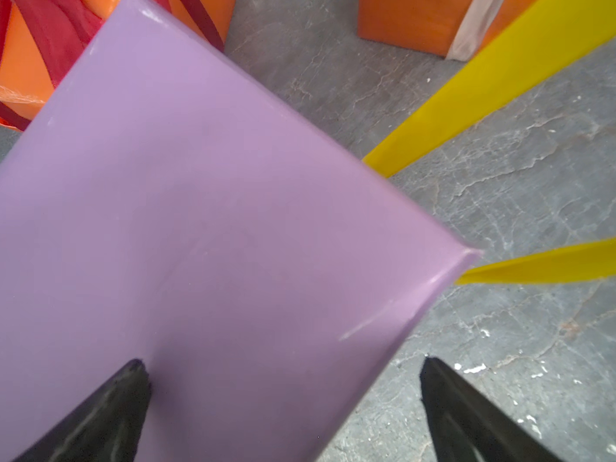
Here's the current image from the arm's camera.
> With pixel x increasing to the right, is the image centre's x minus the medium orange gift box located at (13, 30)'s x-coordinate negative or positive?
Positive
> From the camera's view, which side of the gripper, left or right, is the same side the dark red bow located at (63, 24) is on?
Left
